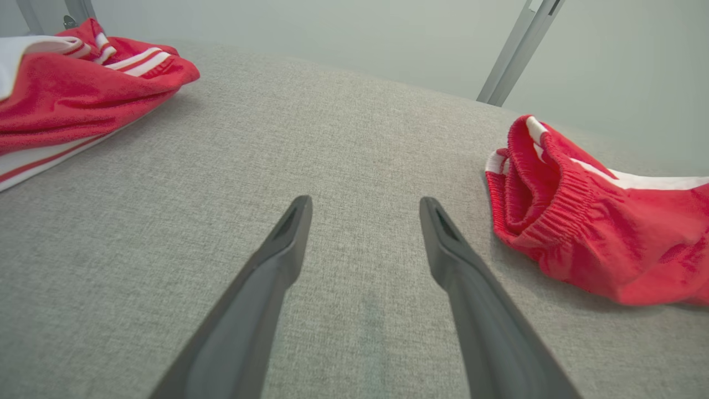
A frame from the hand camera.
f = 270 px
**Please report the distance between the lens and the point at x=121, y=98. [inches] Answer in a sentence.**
From the lens, the point at x=121, y=98 is about 6.9 inches away.

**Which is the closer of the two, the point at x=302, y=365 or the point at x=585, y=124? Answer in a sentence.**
Between the point at x=302, y=365 and the point at x=585, y=124, the one that comes first in depth is the point at x=302, y=365.

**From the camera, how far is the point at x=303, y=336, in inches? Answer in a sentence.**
From where the picture was taken, the point at x=303, y=336 is about 5.0 inches away.

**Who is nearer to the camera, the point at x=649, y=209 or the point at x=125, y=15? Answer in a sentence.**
Checking the point at x=649, y=209 against the point at x=125, y=15, the one with less depth is the point at x=649, y=209.

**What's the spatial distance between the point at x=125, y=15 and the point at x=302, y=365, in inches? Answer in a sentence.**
The vector from the point at x=125, y=15 to the point at x=302, y=365 has a length of 34.2 inches.

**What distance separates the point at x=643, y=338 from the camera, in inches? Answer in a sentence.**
In this image, the depth of the point at x=643, y=338 is roughly 6.0 inches.

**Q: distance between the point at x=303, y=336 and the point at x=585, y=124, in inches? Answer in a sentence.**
The segment joining the point at x=303, y=336 and the point at x=585, y=124 has a length of 34.2 inches.

